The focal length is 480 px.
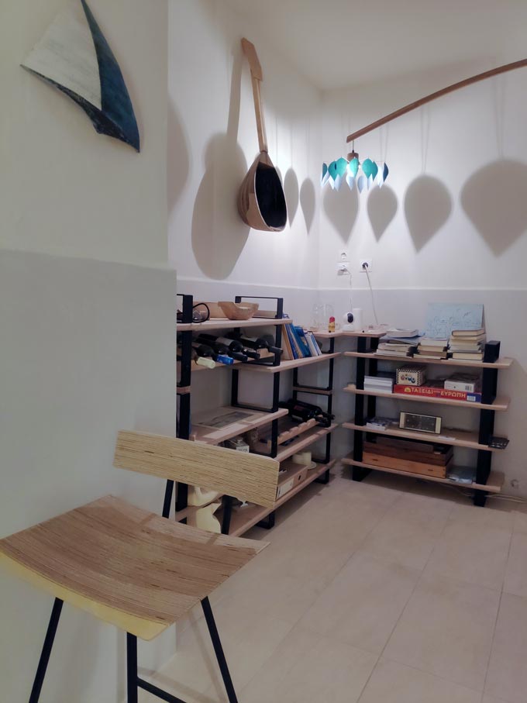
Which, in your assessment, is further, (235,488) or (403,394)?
(403,394)

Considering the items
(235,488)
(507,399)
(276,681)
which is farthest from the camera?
(507,399)

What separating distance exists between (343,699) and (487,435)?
1.92 metres

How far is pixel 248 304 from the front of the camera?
7.81ft

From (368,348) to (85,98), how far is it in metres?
2.60

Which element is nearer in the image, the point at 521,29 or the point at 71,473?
the point at 71,473

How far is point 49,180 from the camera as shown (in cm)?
126

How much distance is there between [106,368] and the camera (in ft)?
4.75

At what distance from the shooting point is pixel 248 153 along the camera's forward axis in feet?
9.33

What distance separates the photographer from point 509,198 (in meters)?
3.09

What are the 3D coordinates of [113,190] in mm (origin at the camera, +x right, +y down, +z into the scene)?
(-446, -479, 1440)

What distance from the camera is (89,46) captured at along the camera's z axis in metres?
1.32

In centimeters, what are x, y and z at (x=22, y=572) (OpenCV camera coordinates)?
(-50, 46, 101)

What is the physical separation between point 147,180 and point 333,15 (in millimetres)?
1851

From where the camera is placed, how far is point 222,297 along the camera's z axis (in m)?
2.69

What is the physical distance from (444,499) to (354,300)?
60.3 inches

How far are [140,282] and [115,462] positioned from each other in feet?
1.84

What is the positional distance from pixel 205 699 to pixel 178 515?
65 cm

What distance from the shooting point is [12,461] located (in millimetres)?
1191

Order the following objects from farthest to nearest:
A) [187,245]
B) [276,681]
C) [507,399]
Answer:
1. [507,399]
2. [187,245]
3. [276,681]

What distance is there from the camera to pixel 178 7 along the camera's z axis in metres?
2.30

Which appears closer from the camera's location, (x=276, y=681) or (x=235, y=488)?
(x=235, y=488)

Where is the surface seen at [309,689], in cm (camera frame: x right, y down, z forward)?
(15, 110, 158)
